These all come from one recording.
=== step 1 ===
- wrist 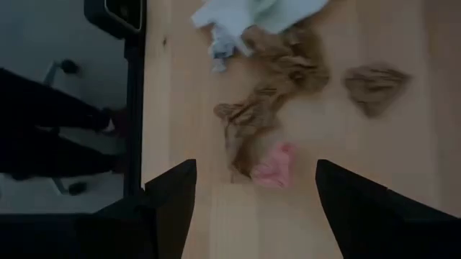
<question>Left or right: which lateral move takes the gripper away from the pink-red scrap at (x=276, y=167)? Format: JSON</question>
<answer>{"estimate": "left"}</answer>
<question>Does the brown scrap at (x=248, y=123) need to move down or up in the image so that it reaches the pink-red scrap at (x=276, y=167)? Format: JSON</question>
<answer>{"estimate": "down"}</answer>
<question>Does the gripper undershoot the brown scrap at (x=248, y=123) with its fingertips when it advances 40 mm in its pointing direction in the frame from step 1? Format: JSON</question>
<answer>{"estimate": true}</answer>
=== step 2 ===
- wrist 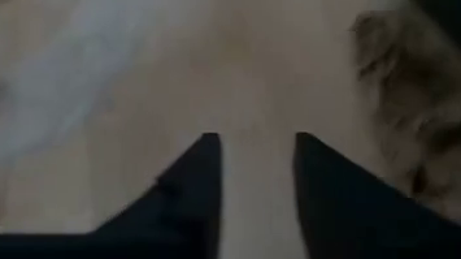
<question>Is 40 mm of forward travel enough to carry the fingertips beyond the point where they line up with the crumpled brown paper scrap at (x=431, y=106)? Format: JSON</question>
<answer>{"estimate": false}</answer>
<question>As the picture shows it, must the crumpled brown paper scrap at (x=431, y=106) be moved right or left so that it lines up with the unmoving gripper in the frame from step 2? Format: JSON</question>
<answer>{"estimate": "left"}</answer>
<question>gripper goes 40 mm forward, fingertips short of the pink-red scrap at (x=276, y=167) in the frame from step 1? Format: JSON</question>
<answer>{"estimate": true}</answer>
